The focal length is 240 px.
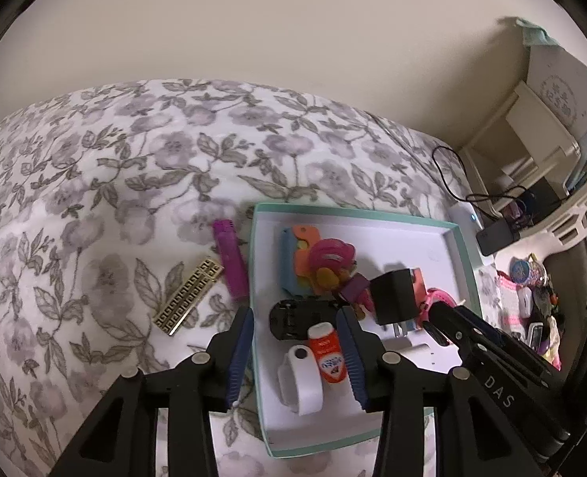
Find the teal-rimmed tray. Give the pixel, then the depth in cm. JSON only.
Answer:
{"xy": [374, 215], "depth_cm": 26.8}

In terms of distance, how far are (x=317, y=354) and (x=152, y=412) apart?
0.453 ft

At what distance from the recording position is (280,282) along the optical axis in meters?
0.220

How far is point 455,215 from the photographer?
0.337 metres

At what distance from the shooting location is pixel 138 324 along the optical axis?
0.588 feet

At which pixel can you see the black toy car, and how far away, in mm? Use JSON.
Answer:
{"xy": [291, 327], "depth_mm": 190}

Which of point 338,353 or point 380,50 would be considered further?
point 380,50

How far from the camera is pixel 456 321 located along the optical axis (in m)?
0.132

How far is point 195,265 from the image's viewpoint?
0.219m

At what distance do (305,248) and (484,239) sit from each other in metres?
0.290

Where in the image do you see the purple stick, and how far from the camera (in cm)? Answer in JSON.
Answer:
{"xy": [231, 264], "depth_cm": 22.1}

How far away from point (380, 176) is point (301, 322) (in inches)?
9.55

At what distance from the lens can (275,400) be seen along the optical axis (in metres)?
0.178

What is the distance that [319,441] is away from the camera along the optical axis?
6.42 inches

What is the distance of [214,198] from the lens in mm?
252

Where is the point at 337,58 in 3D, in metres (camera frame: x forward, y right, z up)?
(0.357, 0.081, 0.339)

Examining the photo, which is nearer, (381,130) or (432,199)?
(432,199)

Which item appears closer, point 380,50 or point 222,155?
point 222,155

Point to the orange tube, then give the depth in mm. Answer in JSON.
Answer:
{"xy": [328, 359], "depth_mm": 172}

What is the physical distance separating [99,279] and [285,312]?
0.627ft

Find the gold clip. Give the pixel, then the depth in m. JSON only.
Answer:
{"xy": [190, 295], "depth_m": 0.192}

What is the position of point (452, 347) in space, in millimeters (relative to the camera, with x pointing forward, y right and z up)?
(242, 207, -138)
